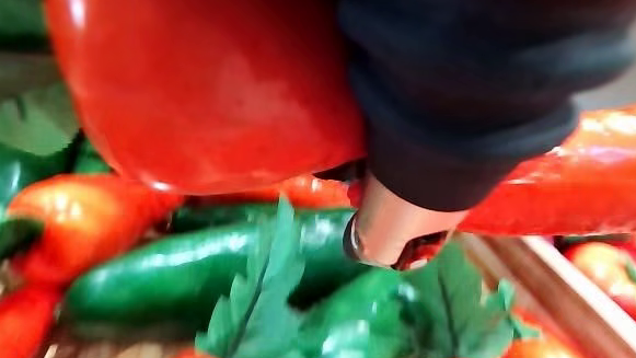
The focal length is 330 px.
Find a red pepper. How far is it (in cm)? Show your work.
Position in the image: (189, 53)
Edges: (63, 74), (323, 4)
Span in pixels = √((323 − 63)² + (74 − 4)²) = 269 px
Real span ≈ 5.2 cm
Depth = focal length × real span / span in pixels = 330 × 5.2 / 269 = 6.4 cm
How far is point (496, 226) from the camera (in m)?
0.120
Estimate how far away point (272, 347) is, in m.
0.131
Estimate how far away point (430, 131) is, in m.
0.066
